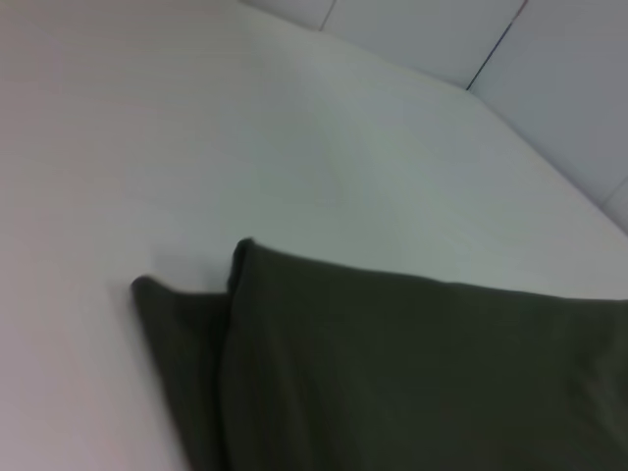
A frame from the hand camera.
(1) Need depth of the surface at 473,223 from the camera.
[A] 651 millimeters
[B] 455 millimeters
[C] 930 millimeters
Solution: A
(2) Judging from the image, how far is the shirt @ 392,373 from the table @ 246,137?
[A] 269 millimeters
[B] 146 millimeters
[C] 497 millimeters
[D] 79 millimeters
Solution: A
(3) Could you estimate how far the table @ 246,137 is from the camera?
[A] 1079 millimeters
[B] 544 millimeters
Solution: B
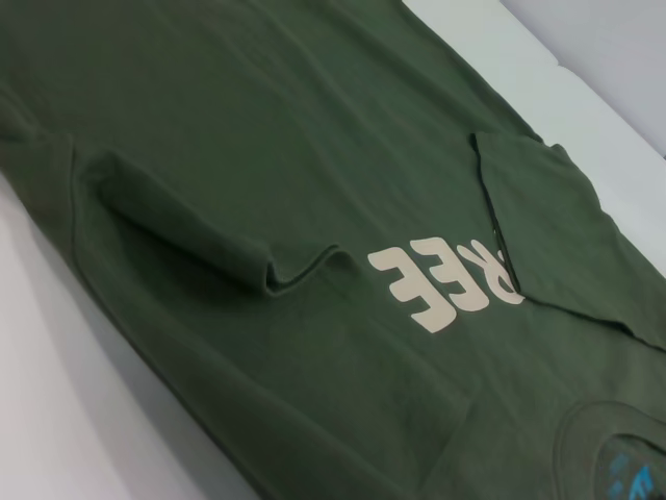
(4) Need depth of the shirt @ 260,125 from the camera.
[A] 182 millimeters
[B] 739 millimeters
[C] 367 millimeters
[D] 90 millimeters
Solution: C
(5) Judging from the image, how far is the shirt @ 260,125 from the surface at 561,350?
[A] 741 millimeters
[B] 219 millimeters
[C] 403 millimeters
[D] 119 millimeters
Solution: B
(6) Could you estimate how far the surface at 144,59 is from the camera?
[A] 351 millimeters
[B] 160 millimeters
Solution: A
